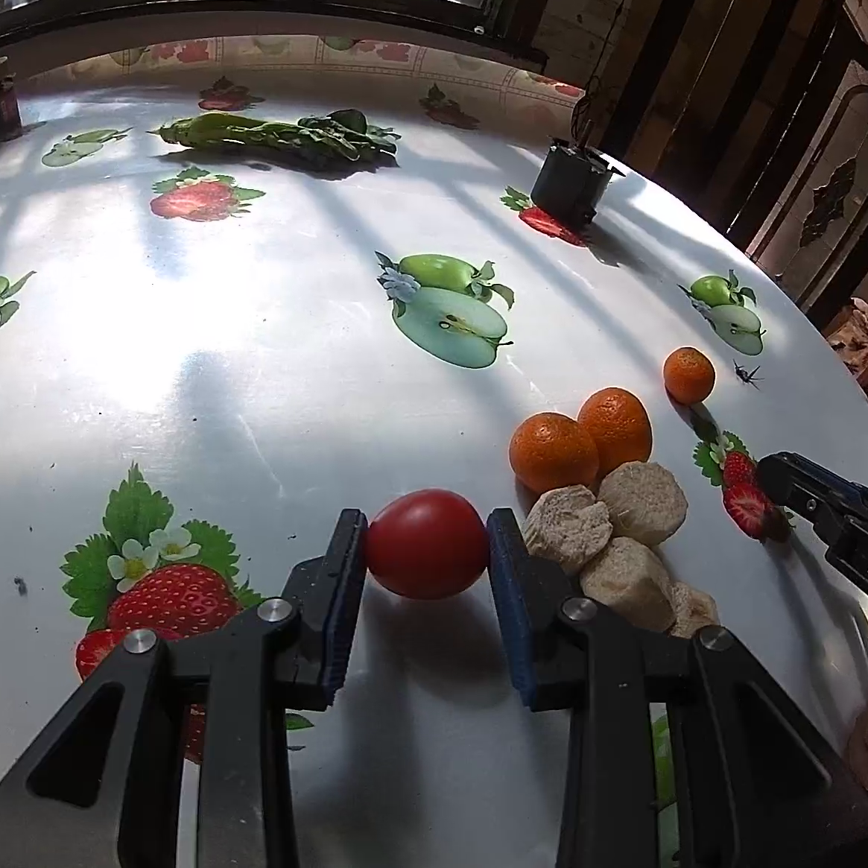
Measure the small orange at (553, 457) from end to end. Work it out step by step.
Physical size ≈ 2.6 cm
Opposite edges: (545, 413), (559, 487)
Size in the image = √((559 - 545)² + (487 - 413)²) = 75 px
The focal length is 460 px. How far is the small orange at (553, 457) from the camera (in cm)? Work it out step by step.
Depth = focal length · physical size / size in the image = 460 · 2.6 / 75 = 15.9 cm
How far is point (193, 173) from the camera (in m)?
0.264
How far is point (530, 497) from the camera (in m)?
0.165
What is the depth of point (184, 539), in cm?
12.0
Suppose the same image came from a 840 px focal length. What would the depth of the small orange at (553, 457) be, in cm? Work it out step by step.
Depth = focal length · physical size / size in the image = 840 · 2.6 / 75 = 29.1 cm
